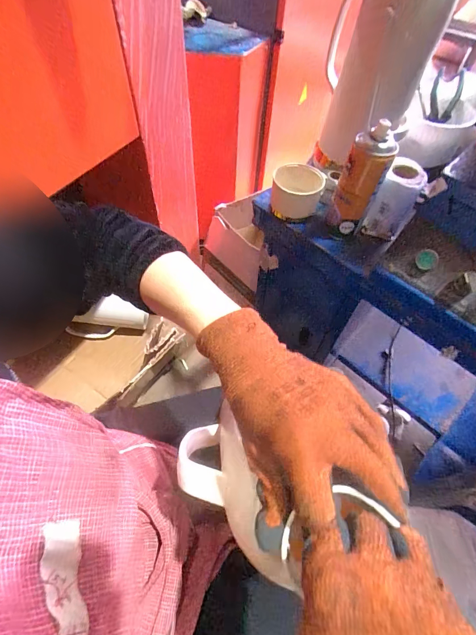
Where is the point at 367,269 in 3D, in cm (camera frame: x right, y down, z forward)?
(21.4, -7.9, 53.9)

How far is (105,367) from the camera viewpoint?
973mm

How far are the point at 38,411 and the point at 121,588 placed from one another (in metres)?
0.14

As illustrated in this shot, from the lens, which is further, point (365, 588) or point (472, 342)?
point (472, 342)

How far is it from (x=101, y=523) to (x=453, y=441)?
37.02 inches

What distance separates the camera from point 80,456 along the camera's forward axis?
232 millimetres

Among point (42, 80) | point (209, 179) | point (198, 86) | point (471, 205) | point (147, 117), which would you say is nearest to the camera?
point (471, 205)

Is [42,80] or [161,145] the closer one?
[42,80]

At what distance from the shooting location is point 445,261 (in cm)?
45.7

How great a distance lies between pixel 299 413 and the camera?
176 millimetres

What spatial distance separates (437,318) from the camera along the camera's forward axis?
486mm

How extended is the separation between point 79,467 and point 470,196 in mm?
529

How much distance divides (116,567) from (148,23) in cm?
77.8

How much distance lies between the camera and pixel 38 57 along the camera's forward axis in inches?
18.19

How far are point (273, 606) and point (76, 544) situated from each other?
0.27 m

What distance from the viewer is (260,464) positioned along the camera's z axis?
19.5cm

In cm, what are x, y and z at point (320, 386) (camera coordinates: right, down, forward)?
(4.8, 4.1, 19.2)

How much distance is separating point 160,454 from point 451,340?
450 mm

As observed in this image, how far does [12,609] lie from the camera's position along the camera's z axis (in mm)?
165

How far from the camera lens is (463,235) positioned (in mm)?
439

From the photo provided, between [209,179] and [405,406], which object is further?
[209,179]

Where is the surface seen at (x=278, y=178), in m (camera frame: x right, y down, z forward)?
(0.075, -0.259, 0.607)

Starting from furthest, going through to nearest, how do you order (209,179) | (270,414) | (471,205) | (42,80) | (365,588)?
(209,179) → (42,80) → (471,205) → (270,414) → (365,588)
